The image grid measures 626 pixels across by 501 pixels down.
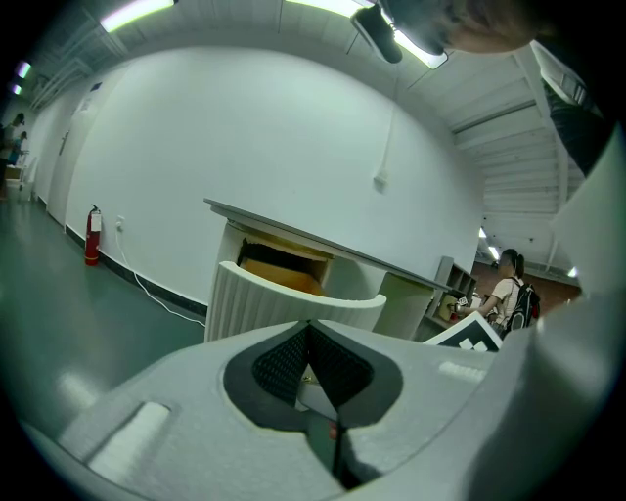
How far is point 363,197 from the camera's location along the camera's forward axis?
952 millimetres

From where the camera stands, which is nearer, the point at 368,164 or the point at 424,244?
the point at 368,164

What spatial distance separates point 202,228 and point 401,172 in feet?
4.830

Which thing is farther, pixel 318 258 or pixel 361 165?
pixel 361 165

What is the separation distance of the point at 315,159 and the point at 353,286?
0.897m

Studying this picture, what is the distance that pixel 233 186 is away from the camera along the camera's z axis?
77.6 centimetres

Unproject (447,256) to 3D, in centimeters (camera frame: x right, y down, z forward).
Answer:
(134.5, 8.0, 116.6)

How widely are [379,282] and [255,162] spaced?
3.873ft

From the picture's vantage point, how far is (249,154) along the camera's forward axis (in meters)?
0.768

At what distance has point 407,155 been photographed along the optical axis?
992 millimetres

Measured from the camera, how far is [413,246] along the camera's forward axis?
110.8 cm

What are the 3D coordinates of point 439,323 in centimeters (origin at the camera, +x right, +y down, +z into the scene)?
(136.3, 80.1, 118.8)

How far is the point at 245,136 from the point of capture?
74.5cm

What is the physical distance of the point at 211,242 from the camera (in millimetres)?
789

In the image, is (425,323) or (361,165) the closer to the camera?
(361,165)

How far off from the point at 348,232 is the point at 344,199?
22.1cm

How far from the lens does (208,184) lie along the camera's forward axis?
2.432 feet
